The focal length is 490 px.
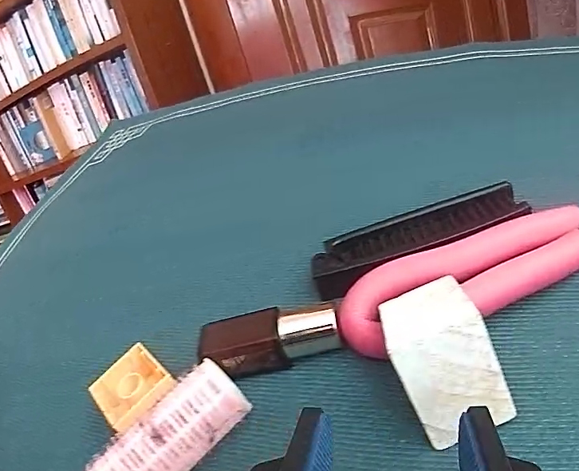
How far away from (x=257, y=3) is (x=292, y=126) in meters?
0.865

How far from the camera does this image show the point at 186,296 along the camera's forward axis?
10.27 inches

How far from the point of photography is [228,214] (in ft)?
1.034

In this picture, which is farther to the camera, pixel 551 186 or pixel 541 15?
pixel 541 15

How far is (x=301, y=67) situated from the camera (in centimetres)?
118.1

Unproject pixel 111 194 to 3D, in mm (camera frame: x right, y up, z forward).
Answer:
(-165, 40, 431)

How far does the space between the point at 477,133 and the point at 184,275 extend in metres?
0.201

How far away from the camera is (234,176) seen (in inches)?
14.15

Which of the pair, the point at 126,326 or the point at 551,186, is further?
the point at 126,326

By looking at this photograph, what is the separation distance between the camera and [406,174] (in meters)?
0.282

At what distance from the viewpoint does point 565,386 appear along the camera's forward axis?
0.461 feet

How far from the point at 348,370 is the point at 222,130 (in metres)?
0.319

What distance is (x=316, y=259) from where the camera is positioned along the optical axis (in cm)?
22.0

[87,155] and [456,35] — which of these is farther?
[456,35]

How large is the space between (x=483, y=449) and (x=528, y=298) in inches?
4.21

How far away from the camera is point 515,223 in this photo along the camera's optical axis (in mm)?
184

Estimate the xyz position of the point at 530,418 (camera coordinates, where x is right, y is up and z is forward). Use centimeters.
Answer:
(7.7, -5.9, 13.7)

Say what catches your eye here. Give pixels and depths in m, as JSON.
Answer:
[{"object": "black comb", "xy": [422, 231], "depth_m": 0.208}, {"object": "white wedge block", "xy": [448, 359], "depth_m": 0.136}, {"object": "brown lipstick", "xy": [272, 336], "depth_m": 0.187}, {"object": "yellow brick", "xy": [129, 385], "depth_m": 0.190}, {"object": "pink hair roller", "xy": [167, 441], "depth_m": 0.159}, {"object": "pink foam curler", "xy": [478, 265], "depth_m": 0.179}]
